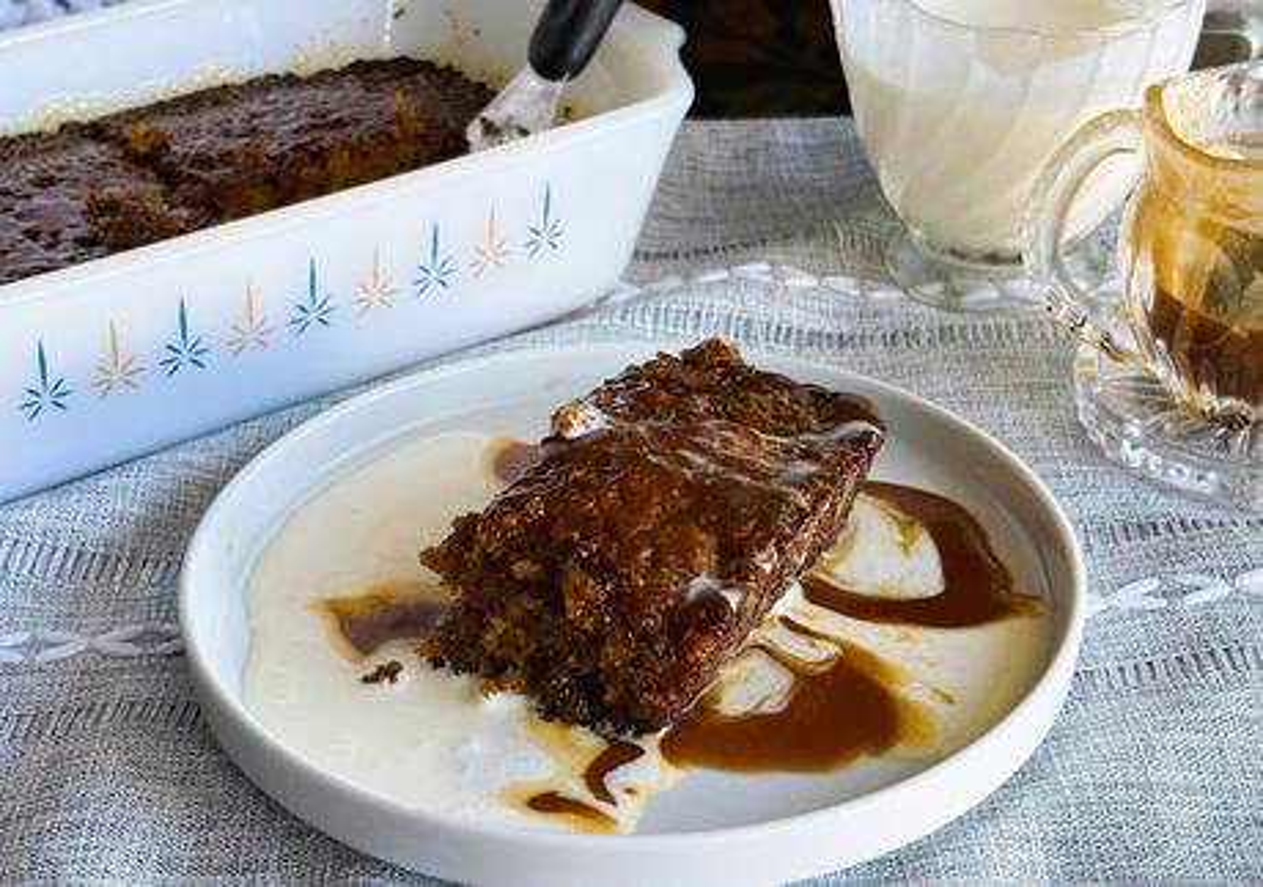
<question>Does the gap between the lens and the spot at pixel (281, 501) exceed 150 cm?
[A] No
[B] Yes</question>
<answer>[A]</answer>
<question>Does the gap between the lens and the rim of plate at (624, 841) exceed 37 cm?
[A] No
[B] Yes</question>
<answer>[B]</answer>
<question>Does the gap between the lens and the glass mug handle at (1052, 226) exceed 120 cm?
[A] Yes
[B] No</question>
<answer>[B]</answer>
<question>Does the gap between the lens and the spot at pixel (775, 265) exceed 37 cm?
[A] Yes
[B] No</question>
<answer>[A]</answer>
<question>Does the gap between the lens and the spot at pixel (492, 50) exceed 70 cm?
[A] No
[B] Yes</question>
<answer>[B]</answer>
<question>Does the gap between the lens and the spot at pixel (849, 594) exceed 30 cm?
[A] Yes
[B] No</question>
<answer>[A]</answer>
